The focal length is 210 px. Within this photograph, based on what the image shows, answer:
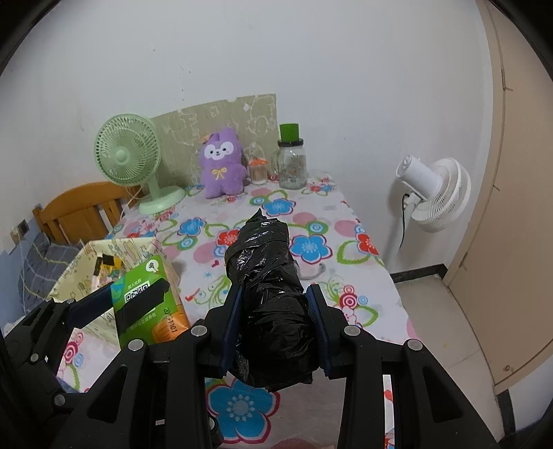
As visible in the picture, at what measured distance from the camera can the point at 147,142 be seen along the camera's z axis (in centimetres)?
43.8

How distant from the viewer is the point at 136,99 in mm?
510

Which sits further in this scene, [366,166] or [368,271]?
[366,166]

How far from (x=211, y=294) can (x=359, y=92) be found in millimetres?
729

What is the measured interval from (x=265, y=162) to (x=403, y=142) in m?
0.54

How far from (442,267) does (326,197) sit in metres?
1.16

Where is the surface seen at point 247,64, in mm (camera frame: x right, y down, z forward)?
(-83, -535, 495)

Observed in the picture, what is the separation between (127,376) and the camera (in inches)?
1.82

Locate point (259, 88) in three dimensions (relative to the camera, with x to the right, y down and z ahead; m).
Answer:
(-0.049, -0.463, 0.549)

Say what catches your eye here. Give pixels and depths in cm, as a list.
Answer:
- cylinder (273, 304): 9.9 cm

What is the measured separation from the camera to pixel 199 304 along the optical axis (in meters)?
0.31

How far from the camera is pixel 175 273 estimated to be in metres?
0.33

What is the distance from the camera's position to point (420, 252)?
100.6 centimetres

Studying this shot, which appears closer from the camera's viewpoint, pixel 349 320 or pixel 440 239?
pixel 349 320

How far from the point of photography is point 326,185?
0.61 m

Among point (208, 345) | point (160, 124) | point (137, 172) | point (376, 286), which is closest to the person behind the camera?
point (208, 345)

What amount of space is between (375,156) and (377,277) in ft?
1.83

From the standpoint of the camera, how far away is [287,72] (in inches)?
20.38
